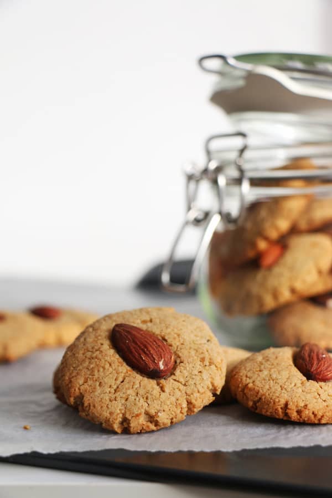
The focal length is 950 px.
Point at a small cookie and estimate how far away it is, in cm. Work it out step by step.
Location: (131, 387)
Opposite edges: (53, 385), (224, 361)
Size in the image = sqrt((224 - 53)^2 + (385 - 361)^2) = 173 px
True size: about 5.2 cm
Distance from the camera = focal length * true size / size in the image = 950 * 5.2 / 173 = 28.6 cm
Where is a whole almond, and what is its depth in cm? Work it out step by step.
Location: (143, 350)
Opposite edges: (113, 328), (171, 371)
Size in the image = sqrt((171 - 113)^2 + (371 - 328)^2) = 72 px
True size: about 2.2 cm
Distance from the camera = focal length * true size / size in the image = 950 * 2.2 / 72 = 29.0 cm
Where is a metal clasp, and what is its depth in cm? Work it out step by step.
Location: (204, 214)
Opposite edges: (174, 291), (239, 132)
Size in the image = sqrt((239 - 174)^2 + (291 - 132)^2) = 172 px
True size: about 6.7 cm
Distance from the camera = focal length * true size / size in the image = 950 * 6.7 / 172 = 37.0 cm
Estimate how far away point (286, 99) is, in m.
0.37
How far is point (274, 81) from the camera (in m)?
0.35
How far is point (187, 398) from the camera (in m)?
0.28
